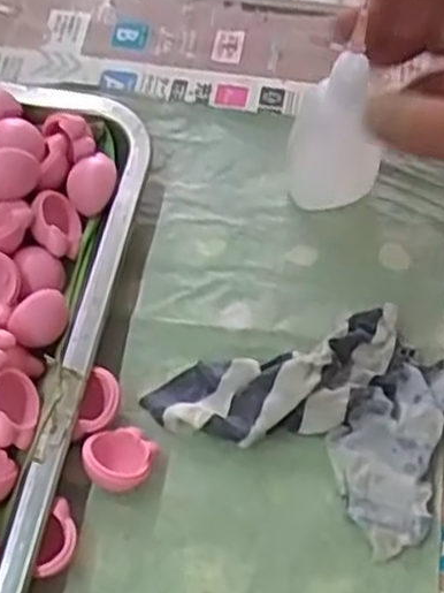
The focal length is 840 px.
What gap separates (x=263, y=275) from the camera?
406mm

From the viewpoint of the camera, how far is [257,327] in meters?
0.390

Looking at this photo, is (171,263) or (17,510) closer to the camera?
(17,510)

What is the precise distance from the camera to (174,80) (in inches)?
18.69

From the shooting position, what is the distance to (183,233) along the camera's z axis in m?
0.419

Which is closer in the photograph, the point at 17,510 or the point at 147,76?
the point at 17,510

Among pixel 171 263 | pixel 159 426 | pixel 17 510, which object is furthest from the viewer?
pixel 171 263

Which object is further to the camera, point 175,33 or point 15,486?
point 175,33

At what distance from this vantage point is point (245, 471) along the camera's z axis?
363 mm

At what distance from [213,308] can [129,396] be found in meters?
0.059

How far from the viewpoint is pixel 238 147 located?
0.449m

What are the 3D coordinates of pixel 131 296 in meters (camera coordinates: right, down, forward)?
(-0.043, 0.001, 0.400)

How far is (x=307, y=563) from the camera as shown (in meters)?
0.340

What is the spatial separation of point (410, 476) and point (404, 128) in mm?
143

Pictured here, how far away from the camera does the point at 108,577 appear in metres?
0.336

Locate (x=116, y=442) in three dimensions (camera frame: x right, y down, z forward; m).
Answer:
(-0.045, 0.063, 0.354)

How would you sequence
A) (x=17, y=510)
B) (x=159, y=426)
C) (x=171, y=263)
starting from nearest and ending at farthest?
(x=17, y=510), (x=159, y=426), (x=171, y=263)

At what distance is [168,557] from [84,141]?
205mm

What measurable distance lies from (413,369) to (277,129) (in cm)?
15.6

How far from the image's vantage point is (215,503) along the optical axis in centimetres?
35.4

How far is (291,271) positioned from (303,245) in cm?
1.6

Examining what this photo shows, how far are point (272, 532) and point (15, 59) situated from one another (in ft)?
0.982

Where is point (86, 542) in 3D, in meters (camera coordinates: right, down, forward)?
(-0.057, 0.104, 0.341)
